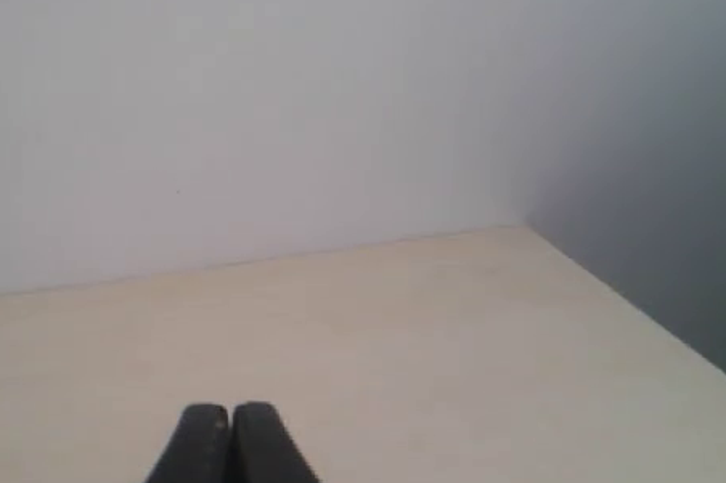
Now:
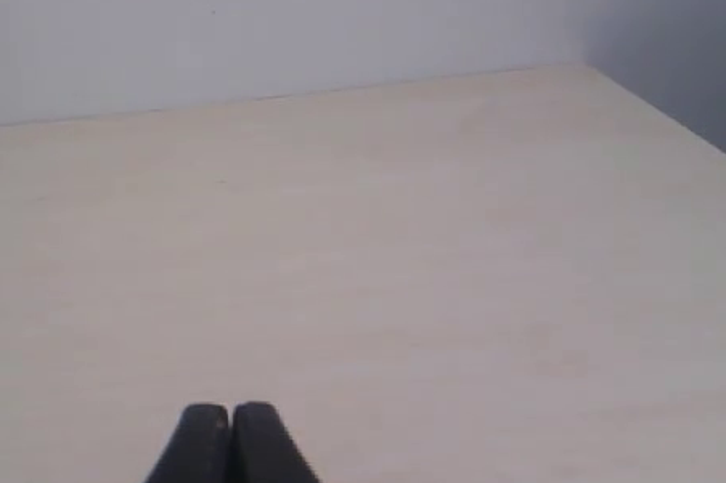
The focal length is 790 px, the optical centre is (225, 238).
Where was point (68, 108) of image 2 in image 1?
[49, 282]
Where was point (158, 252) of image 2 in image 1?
[138, 443]
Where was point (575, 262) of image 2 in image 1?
[532, 448]
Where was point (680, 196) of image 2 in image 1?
[625, 373]
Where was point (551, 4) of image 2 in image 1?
[497, 177]
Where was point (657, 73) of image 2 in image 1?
[600, 232]
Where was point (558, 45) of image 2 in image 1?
[506, 212]
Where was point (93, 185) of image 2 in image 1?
[75, 367]
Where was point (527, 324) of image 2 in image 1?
out of view
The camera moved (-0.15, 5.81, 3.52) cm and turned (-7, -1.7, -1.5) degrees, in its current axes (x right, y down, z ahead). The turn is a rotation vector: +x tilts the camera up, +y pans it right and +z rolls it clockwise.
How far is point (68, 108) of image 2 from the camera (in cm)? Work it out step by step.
Same point in image 1: (49, 282)
Lens distortion: small
Without the rotation = (49, 282) rotated by (7, 1.7, 1.5) degrees = (73, 181)
Shift in y = 181 − 108 = 73 px
Pixels from centre = 181 − 238 = -57 px
Depth = (focal length × move down − pixels from centre × move ahead) ÷ shift = (790 × 5.81 − (-57) × 3.52) ÷ 73 = (4589.9 − (-200.64)) ÷ 73 = 4790.54 ÷ 73 = 65.6 cm
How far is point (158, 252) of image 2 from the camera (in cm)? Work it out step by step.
Same point in image 1: (138, 443)
Lens distortion: small
Without the rotation = (138, 443) rotated by (7, 1.7, 1.5) degrees = (159, 340)
Shift in y = 340 − 252 = 88 px
Pixels from centre = 340 − 238 = 102 px
Depth = (focal length × move down − pixels from centre × move ahead) ÷ shift = (790 × 5.81 − 102 × 3.52) ÷ 88 = (4589.9 − 359.04) ÷ 88 = 4230.86 ÷ 88 = 48.1 cm
